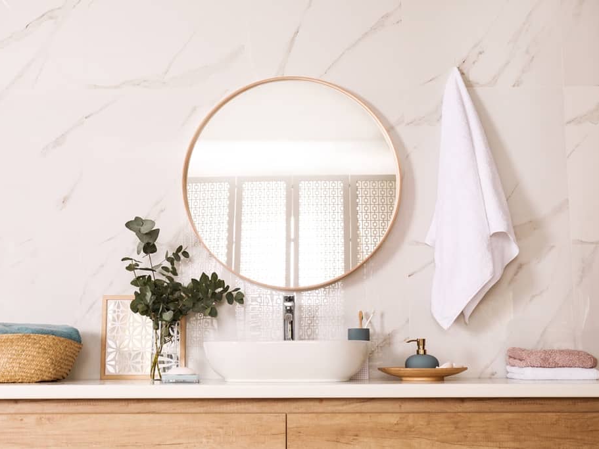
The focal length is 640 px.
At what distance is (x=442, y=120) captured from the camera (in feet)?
7.07

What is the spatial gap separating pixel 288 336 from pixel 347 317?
0.77 feet

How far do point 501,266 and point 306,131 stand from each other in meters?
0.77

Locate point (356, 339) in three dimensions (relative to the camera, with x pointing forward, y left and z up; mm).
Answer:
(1921, -171, -344)

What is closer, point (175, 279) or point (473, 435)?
point (473, 435)

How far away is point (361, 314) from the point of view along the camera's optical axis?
6.56ft

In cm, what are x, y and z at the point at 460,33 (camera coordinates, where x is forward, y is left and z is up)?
(223, -56, 66)

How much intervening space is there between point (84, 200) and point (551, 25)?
1708mm

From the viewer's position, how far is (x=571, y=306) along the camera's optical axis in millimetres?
2090

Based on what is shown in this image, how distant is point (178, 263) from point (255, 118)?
553mm

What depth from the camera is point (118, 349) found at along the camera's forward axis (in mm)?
2050

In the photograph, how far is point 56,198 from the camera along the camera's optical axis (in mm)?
2150

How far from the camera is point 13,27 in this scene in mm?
2232

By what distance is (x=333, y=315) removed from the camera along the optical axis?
2086 millimetres

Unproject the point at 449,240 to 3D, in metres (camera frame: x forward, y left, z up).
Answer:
(2.05, -0.48, -0.05)

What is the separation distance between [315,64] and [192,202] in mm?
635

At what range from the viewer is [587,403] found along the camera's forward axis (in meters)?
1.61

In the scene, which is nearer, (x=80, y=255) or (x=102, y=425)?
(x=102, y=425)

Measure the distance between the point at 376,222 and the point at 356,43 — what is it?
2.06 ft

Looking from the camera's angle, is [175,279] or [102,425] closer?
[102,425]

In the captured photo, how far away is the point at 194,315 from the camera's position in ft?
6.84
